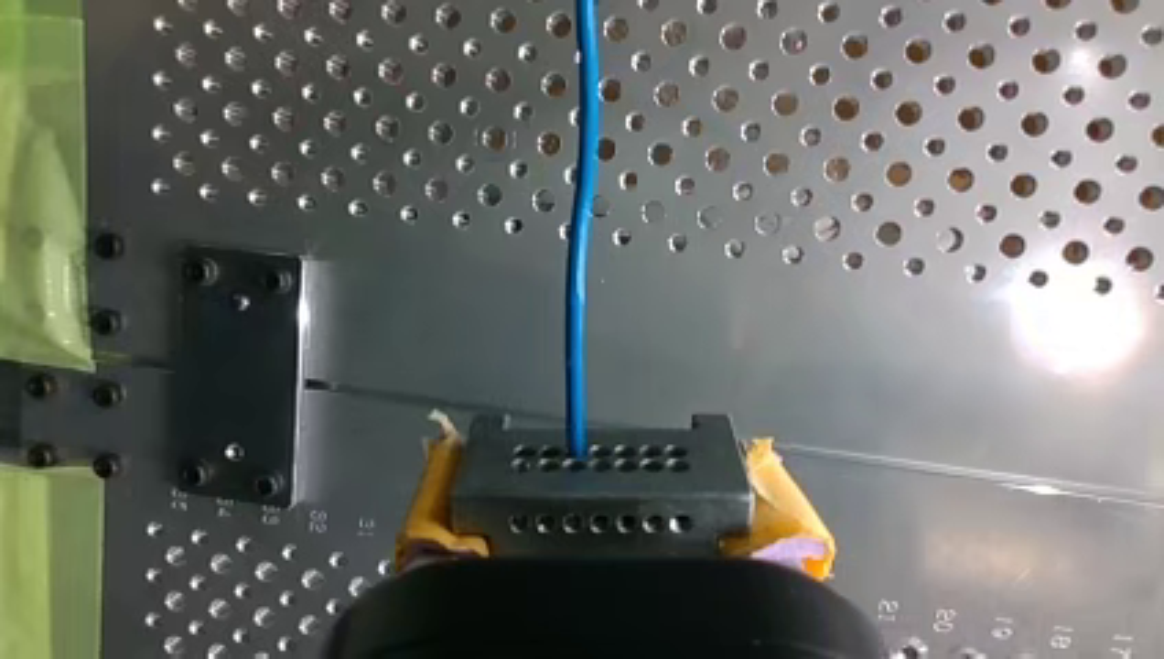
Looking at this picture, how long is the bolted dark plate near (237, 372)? 9.8 centimetres
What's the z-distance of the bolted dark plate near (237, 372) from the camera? 32.3 centimetres
